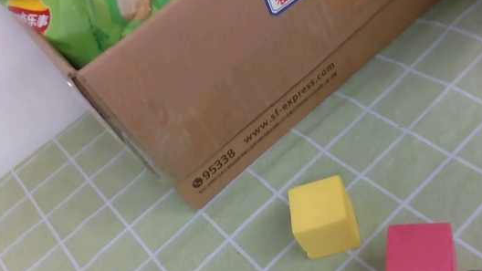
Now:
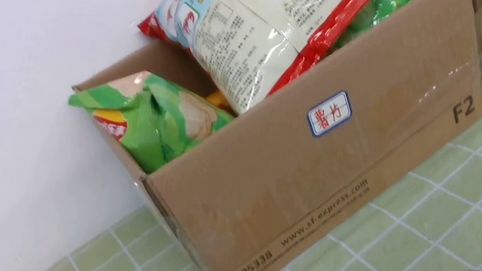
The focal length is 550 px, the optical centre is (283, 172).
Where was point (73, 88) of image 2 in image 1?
out of view
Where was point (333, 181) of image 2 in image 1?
[294, 68]
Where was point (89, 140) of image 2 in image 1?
[15, 39]
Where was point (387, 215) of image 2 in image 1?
[355, 104]
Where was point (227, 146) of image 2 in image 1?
[165, 30]
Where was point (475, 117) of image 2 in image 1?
out of view
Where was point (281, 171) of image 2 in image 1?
[233, 58]
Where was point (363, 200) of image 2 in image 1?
[329, 89]
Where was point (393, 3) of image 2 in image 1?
out of view
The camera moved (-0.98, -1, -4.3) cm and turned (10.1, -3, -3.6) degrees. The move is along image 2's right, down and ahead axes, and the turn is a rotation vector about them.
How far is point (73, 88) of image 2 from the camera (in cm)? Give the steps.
In image 1: out of view, so can't triangulate
Depth ≈ 52.2 cm
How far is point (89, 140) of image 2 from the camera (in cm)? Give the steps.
In image 1: (15, 39)
Lens distortion: small
With the camera's turn undone = (15, 39) rotated by (-10.1, 3, 3.6) degrees = (62, 126)
Shift in x = 62 − 89 = -27 px
Pixels from centre = 62 − 283 = -221 px
Depth = (focal length × move right − pixels from centre × move ahead) / shift = (550 × (-0.98) − (-221) × (-4.3)) / (-27) = (-539 − 950.3) / (-27) = -1489.3 / (-27) = 55.2 cm
